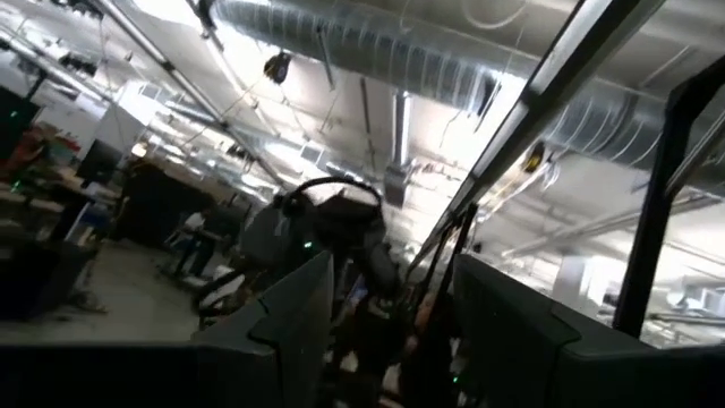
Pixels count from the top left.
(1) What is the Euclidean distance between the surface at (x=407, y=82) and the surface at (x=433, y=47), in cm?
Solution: about 32.9 cm
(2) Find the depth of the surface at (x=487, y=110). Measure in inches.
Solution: about 102.7 in
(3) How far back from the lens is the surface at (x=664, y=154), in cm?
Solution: about 76.7 cm
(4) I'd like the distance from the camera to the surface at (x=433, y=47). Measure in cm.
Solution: about 241.9 cm
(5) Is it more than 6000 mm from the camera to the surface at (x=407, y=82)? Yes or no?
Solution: no
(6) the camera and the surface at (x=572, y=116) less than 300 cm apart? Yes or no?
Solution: yes
